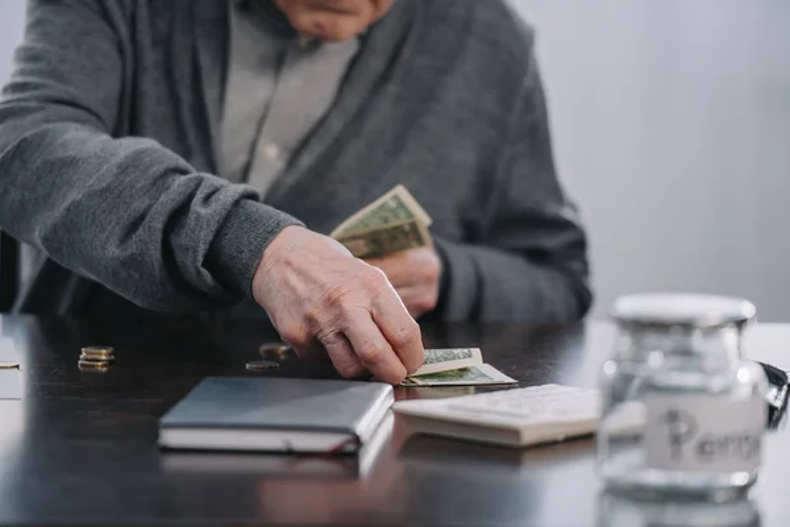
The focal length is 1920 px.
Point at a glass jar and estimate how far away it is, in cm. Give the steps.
Pixel: (680, 399)
Edge pixels: (680, 494), (682, 297)
Size in the image = √((682 - 680)² + (494 - 297)²) = 197 px
Real size ≈ 10.5 cm
Distance from the camera = focal length · real size / size in the image = 1920 · 10.5 / 197 = 102.3 cm
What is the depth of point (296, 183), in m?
2.001
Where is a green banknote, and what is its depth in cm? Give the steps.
Pixel: (462, 377)
Edge pixels: (400, 384), (514, 380)
Size in the image = √((514 - 400)² + (384 - 380)²) = 114 px
Real size ≈ 8.3 cm
Distance from the camera = focal length · real size / size in the image = 1920 · 8.3 / 114 = 139.8 cm
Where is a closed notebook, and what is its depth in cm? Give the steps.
Pixel: (275, 414)
Edge pixels: (159, 422), (391, 403)
Size in the image = √((391 - 159)² + (422 - 403)²) = 233 px
Real size ≈ 13.9 cm
Distance from the camera = focal length · real size / size in the image = 1920 · 13.9 / 233 = 114.5 cm
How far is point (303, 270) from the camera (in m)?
1.414
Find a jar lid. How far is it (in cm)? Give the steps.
Pixel: (682, 310)
Edge pixels: (612, 308), (756, 311)
Size in the image = √((756 - 612)² + (311 - 308)²) = 144 px
Real size ≈ 7.6 cm
Distance from the camera = focal length · real size / size in the image = 1920 · 7.6 / 144 = 101.3 cm
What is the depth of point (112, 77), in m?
1.980
